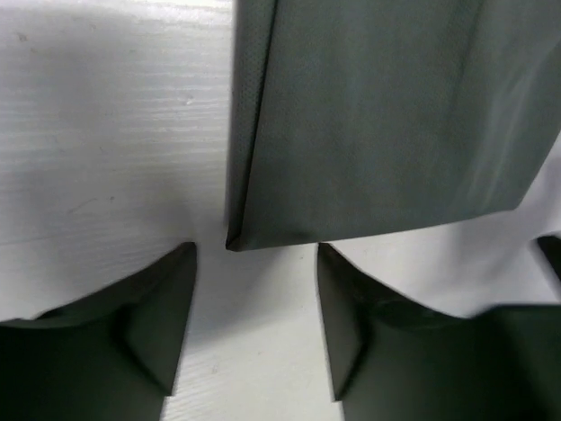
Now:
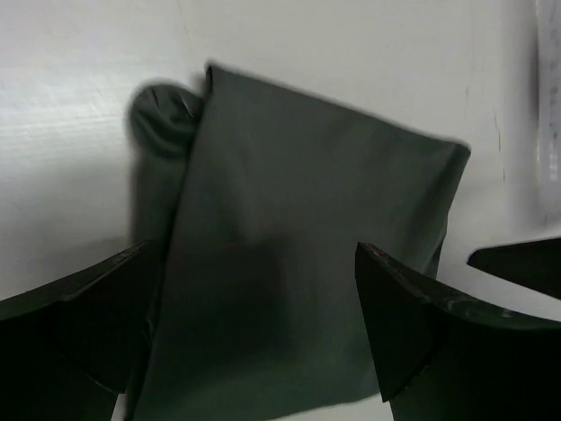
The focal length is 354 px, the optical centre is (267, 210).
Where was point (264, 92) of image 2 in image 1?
out of view
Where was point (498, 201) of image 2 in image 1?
out of view
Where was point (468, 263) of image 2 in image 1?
moved
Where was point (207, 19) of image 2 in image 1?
out of view
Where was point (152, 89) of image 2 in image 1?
out of view
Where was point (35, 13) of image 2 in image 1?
out of view
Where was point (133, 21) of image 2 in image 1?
out of view
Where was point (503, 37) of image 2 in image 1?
out of view
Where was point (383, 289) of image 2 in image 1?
on the gripper
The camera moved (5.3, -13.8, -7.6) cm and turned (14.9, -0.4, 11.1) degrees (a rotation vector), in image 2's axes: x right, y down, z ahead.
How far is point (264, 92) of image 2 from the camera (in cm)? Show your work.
In image 1: out of view, so can't triangulate
Depth by eye ≈ 20.7 cm
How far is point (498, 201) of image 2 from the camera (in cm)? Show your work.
In image 1: out of view, so can't triangulate
Depth by eye ≈ 34.5 cm
